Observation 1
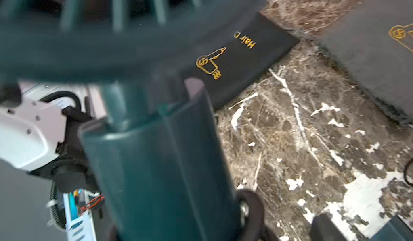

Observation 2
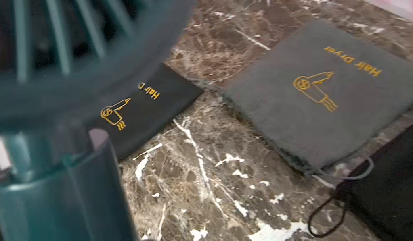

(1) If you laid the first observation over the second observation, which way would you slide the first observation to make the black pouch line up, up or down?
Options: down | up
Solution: down
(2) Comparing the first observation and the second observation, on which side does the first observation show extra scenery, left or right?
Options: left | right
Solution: left
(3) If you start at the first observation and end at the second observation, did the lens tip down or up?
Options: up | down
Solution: up
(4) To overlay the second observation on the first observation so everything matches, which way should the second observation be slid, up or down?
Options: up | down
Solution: up
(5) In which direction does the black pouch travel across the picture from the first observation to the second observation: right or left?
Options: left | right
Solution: left
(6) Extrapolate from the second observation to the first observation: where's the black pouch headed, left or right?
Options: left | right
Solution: right
